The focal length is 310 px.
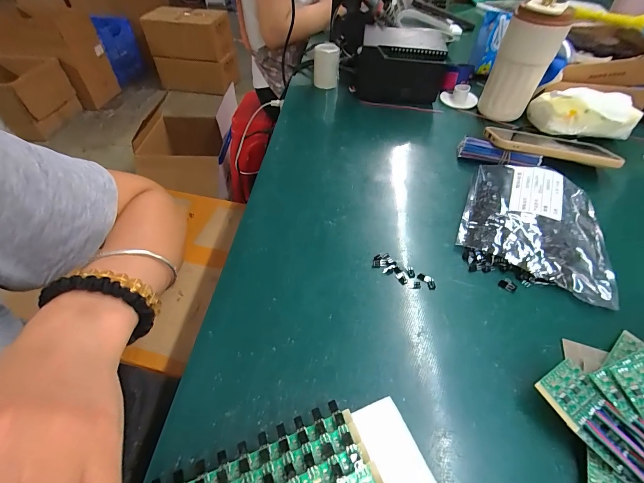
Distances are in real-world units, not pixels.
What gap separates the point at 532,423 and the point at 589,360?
0.078 m

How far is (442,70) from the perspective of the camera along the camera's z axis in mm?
540

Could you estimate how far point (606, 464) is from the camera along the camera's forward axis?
0.661 feet

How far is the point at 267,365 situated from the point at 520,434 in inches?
7.41

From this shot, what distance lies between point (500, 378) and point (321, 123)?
44.2 centimetres

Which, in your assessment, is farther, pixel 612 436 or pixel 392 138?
pixel 392 138

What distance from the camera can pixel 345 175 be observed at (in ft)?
1.391

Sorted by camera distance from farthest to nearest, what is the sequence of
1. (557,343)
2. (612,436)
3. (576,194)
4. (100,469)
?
(576,194)
(557,343)
(612,436)
(100,469)

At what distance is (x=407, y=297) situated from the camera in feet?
0.970

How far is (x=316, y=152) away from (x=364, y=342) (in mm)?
301

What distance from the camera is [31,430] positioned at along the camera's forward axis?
11.1 cm

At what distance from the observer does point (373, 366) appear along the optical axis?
24.8 cm

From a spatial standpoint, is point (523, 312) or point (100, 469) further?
point (523, 312)

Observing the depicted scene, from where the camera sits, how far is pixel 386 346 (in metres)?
0.261

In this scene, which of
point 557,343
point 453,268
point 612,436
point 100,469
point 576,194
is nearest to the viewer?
point 100,469

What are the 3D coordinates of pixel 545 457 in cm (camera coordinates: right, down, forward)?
(15.1, 14.6, 21.2)

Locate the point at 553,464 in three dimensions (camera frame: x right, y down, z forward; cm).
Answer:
(15.4, 14.9, 20.9)

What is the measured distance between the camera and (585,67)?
51.9 cm

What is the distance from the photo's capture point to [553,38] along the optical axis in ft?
1.435

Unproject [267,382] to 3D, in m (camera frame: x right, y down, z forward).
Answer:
(-0.041, 0.105, 0.234)

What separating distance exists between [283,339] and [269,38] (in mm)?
852

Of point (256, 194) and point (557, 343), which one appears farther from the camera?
point (256, 194)

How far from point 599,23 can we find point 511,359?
0.696m
